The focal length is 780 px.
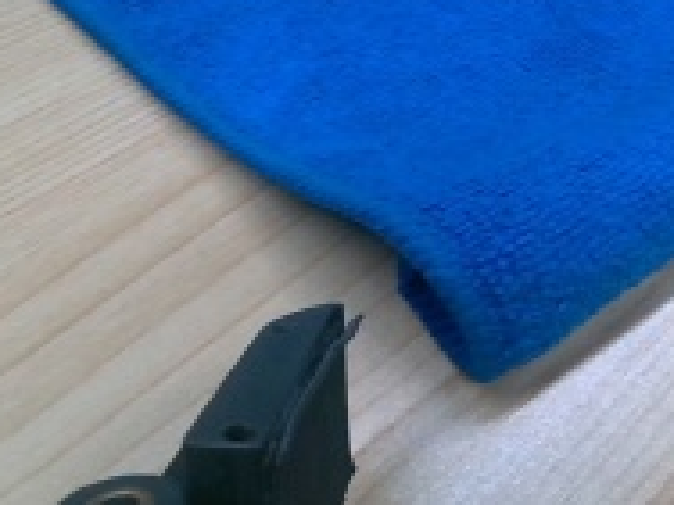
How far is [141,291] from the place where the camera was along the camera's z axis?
14.5cm

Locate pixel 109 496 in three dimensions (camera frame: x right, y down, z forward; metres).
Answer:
(-0.020, 0.021, 0.070)

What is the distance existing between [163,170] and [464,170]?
2.36 inches

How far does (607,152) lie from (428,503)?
0.07 m

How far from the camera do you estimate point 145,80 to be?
6.89 inches

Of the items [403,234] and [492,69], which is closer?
[403,234]

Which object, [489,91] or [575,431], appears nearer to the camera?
[575,431]

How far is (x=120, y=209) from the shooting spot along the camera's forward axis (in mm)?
157

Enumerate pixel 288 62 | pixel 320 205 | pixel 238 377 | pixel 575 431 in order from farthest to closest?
pixel 288 62 → pixel 320 205 → pixel 575 431 → pixel 238 377

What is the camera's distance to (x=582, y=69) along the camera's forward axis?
15.6 centimetres

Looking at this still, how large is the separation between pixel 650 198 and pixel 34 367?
11.0cm

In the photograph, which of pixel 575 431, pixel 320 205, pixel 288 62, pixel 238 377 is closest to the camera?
pixel 238 377

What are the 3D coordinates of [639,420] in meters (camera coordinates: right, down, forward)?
(0.049, 0.027, 0.118)

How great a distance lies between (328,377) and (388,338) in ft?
0.16

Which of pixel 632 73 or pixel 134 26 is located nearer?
pixel 632 73

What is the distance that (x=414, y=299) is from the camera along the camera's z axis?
0.13 meters

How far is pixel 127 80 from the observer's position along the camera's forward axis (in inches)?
6.99

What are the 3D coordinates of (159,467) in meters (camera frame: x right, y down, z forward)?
(-0.028, 0.034, 0.126)

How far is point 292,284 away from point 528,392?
0.05m

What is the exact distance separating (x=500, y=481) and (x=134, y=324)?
69 millimetres

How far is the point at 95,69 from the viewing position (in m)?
0.18

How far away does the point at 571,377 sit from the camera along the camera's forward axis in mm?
124

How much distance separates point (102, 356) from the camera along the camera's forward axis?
0.456 feet
